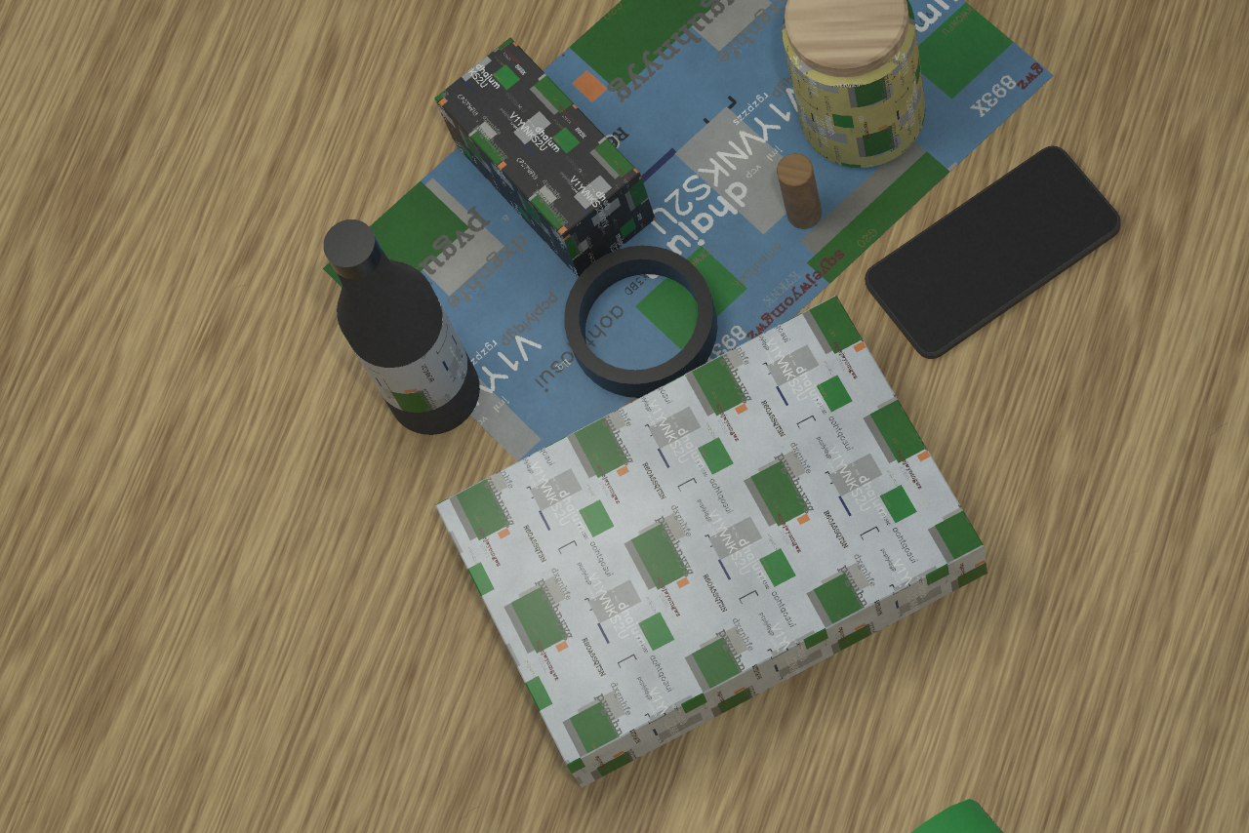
Question: Depth to pixel (279, 101), please. Answer in centimeters.
Answer: 199 cm

Question: depth of the box located at (711, 540)
Answer in centimeters.
Answer: 177 cm

Question: Is the jar located at (855, 77) more distant from the camera than 100 cm? Answer yes or no.
Answer: Yes

Question: If you measured straight from the box located at (711, 540) to the jar located at (855, 77) with a ruler, what would you get, in centimeters?
Answer: 29 cm

Question: Depth estimate for pixel (808, 563), please. Answer in centimeters.
Answer: 176 cm

Question: Estimate, in the real 3D scene, the distance from pixel (461, 520) to pixel (606, 79). Answer in centimeters.
Answer: 34 cm

